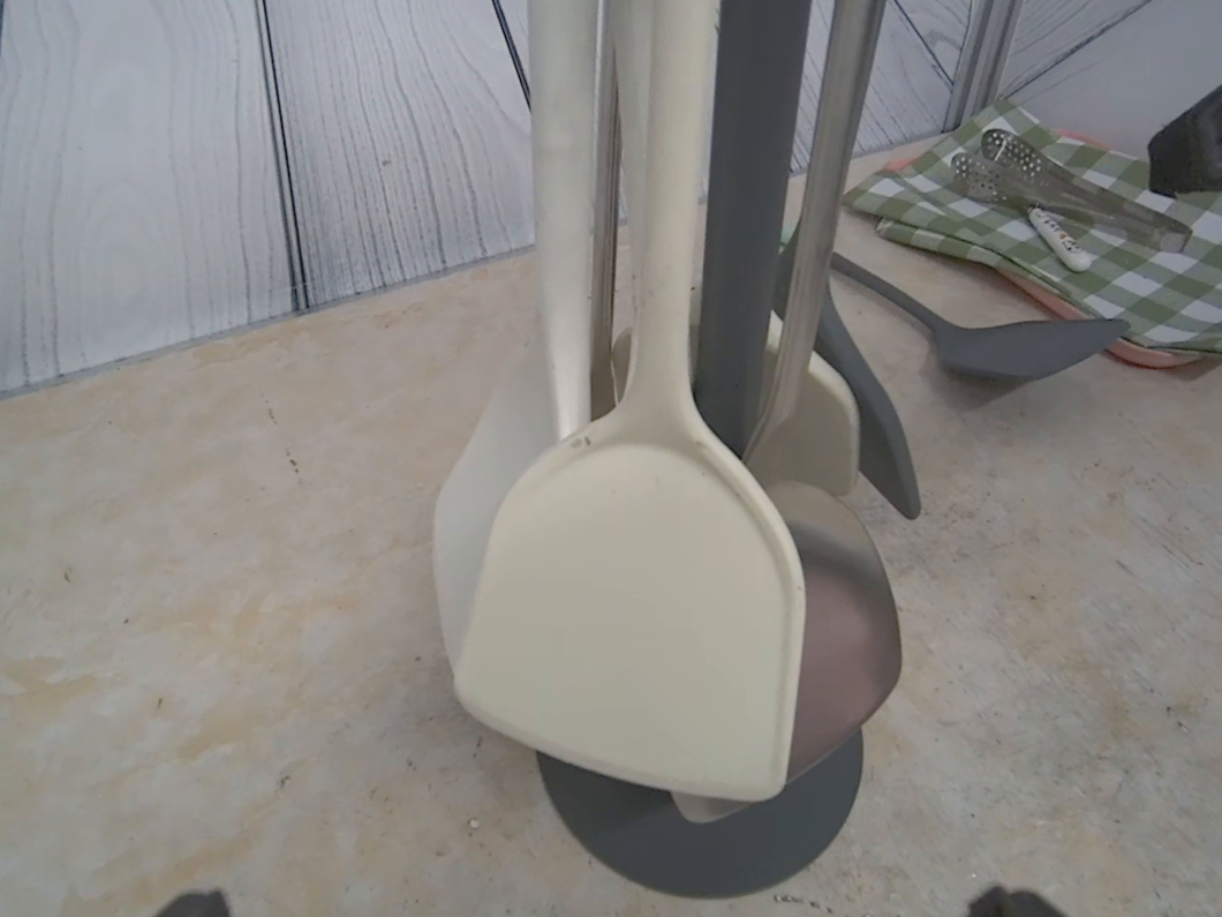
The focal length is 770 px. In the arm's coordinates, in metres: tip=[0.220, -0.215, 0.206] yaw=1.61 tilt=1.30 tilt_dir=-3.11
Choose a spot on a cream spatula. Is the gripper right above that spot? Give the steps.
Cream spatula: at (630, 604)
Spot straight below the gripper: below the picture
Gap right in the picture ≈ 0.014 m
Gap up in the picture ≈ 0.093 m
Picture right, in the arm's axes = (cos(yaw), sin(yaw)) = (cos(1.61), sin(1.61)) = (-0.039, 0.999)
Picture up, in the arm's axes = (-sin(yaw), cos(yaw)) = (-0.999, -0.039)
Move = gap right · picture right + gap up · picture up = 0.014 · (-0.039, 0.999) + 0.093 · (-0.999, -0.039) = (-0.093, 0.010) m
Target = tip + move = (0.220, -0.215) + (-0.093, 0.010) = (0.127, -0.205) m
Distance to move = √((-0.093)² + 0.010²) = 0.094 m
Lined up (within 0.02 m)? 0.094 ≥ 0.02, so no
